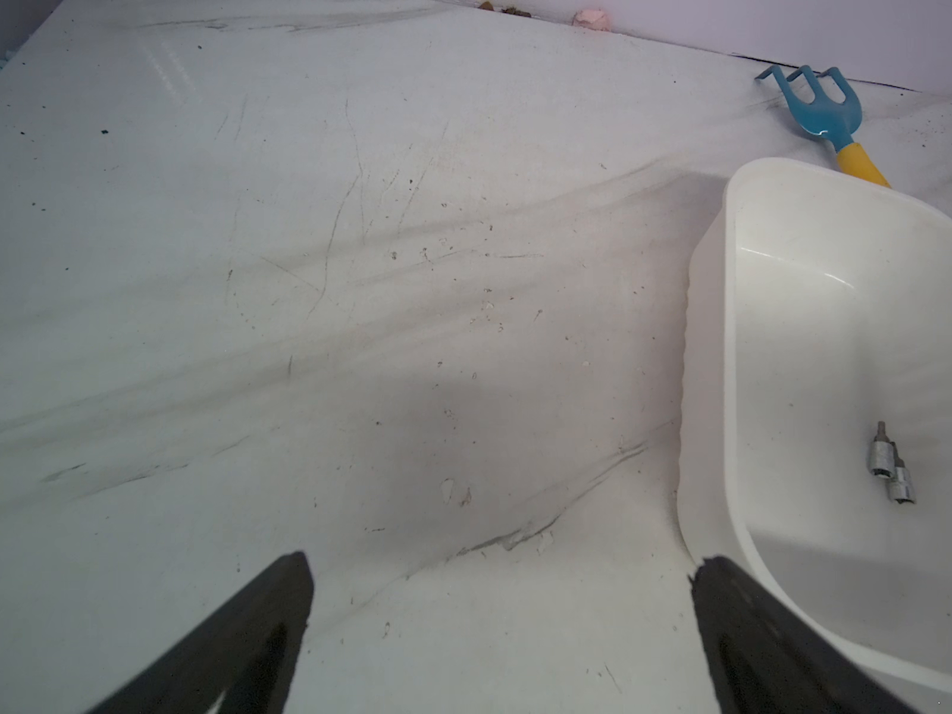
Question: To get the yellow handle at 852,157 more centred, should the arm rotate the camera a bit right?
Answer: yes

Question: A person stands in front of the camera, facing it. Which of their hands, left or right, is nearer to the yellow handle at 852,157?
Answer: left

